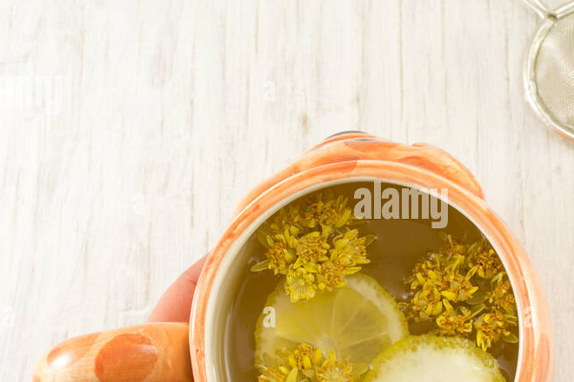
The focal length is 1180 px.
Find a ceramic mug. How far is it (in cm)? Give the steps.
Location: (213, 294)
Edges: (32, 376), (543, 303)
Span in the image = sqrt((543 - 32)^2 + (376 - 303)^2) = 516 px
True span ≈ 12.1 cm
Depth = focal length * true span / span in the image = 1180 * 12.1 / 516 = 27.7 cm
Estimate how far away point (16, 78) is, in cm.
41.8
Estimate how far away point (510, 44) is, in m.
0.40
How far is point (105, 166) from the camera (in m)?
0.41
